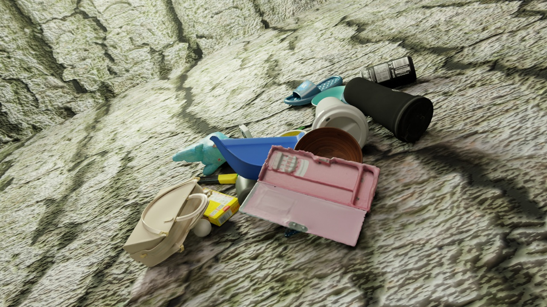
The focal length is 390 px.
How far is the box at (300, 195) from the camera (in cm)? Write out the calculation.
Opposite edges: (258, 175), (370, 207)
Physical size parallel to the image plane ≈ 22.6 cm
Size in the image = √((370 − 258)² + (207 − 175)²) = 116 px
Distance from the camera = focal length × physical size / size in the image = 390 × 22.6 / 116 = 76.0 cm
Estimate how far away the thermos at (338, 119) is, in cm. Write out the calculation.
Opposite edges: (315, 110), (368, 130)
Physical size parallel to the image plane ≈ 14.3 cm
Size in the image = √((368 − 315)² + (130 − 110)²) = 57 px
Distance from the camera = focal length × physical size / size in the image = 390 × 14.3 / 57 = 97.8 cm
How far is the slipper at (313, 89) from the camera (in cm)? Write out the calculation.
Opposite edges: (287, 104), (336, 75)
Physical size parallel to the image plane ≈ 19.1 cm
Size in the image = √((336 − 287)² + (104 − 75)²) = 57 px
Distance from the camera = focal length × physical size / size in the image = 390 × 19.1 / 57 = 130.7 cm
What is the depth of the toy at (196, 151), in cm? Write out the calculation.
Opposite edges: (174, 161), (223, 133)
Physical size parallel to the image plane ≈ 16.3 cm
Size in the image = √((223 − 174)² + (161 − 133)²) = 56 px
Distance from the camera = focal length × physical size / size in the image = 390 × 16.3 / 56 = 113.5 cm
